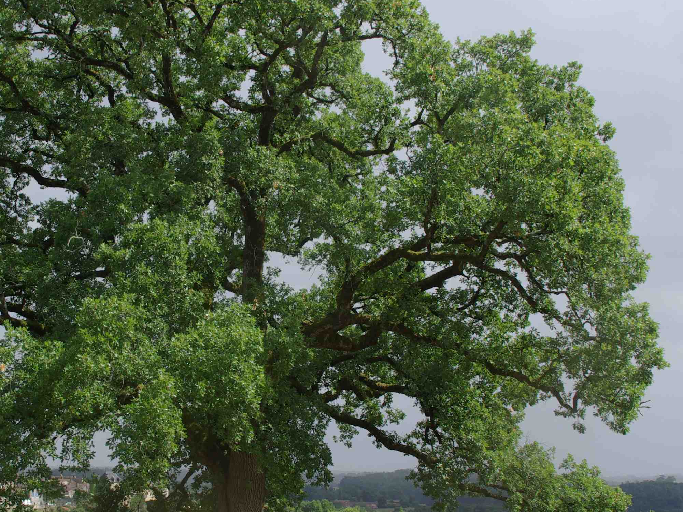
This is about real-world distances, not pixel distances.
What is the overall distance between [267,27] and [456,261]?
6.66m

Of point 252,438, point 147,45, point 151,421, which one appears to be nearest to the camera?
point 151,421

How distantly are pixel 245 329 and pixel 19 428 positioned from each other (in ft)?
13.9

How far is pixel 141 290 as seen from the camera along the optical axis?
14.0 metres

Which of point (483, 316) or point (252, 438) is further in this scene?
point (483, 316)

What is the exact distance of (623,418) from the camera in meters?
16.9

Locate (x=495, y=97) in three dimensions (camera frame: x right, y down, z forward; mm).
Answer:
(3030, -3202, 16178)

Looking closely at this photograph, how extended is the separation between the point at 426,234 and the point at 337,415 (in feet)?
18.9

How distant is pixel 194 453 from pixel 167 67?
370 inches

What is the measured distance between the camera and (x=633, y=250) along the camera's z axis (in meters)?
16.7

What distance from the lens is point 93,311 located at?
1267 centimetres

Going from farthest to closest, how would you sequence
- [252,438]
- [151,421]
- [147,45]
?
1. [147,45]
2. [252,438]
3. [151,421]

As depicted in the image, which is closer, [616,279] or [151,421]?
[151,421]

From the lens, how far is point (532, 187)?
1475 centimetres

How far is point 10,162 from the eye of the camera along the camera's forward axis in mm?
18644

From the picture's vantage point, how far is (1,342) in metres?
13.1

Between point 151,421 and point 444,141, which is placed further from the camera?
point 444,141

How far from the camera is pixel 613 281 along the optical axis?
1601cm

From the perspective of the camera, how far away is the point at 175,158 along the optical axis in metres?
17.0

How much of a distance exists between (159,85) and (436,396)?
9946 millimetres

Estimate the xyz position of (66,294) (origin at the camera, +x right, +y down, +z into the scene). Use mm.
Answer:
(-5685, 807, 15512)

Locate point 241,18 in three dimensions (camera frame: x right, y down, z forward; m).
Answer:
(-2.23, -5.28, 17.03)

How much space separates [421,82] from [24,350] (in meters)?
9.86
